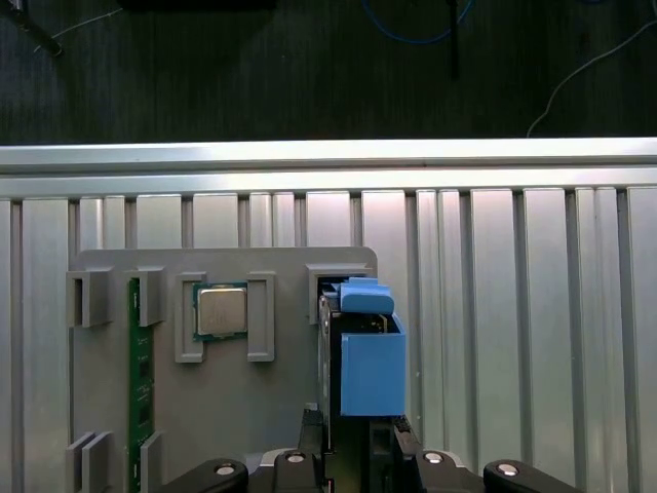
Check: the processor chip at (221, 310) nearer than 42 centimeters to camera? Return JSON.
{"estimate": true}
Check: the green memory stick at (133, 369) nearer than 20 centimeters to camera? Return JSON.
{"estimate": false}
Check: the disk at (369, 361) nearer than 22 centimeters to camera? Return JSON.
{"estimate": true}
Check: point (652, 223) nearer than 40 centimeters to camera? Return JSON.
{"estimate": true}
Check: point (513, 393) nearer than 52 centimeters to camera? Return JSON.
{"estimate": true}
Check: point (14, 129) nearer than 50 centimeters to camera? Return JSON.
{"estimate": false}
